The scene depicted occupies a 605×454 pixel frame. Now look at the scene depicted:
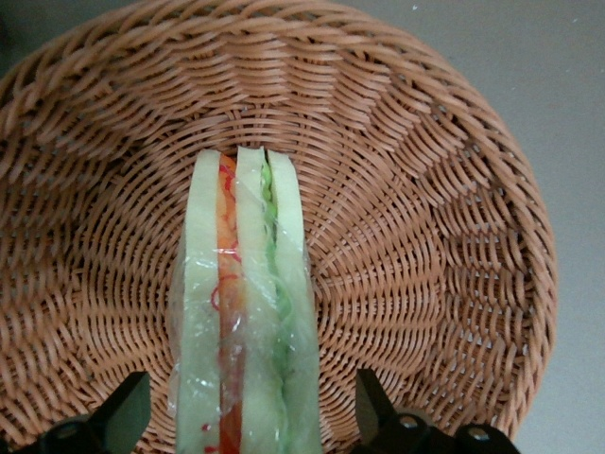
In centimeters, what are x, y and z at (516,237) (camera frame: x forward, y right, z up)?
(17.7, 10.3, -0.3)

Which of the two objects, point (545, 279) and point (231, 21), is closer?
point (231, 21)

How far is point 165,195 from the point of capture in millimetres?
192

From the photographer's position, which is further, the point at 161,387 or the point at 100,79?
the point at 161,387

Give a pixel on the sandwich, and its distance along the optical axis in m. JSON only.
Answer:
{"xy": [248, 312], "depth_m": 0.128}

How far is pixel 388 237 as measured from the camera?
0.675 feet

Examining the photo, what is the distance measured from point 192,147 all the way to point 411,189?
4.68 inches

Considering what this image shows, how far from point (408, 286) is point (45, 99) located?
0.196 m

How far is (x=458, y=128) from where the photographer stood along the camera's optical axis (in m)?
0.166

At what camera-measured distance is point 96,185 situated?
7.41 inches

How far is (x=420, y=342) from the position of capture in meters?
0.220

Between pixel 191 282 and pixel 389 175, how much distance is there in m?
0.119

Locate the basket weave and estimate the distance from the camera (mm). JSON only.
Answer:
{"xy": [425, 236], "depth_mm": 207}

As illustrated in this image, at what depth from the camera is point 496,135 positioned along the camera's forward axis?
0.162 meters

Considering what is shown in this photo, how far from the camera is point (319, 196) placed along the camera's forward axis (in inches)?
7.85

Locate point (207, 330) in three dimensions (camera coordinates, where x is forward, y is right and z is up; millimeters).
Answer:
(126, -34, -34)

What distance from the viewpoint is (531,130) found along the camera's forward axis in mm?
211

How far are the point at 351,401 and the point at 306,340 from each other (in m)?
0.117

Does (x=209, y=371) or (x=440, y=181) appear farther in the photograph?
(x=440, y=181)
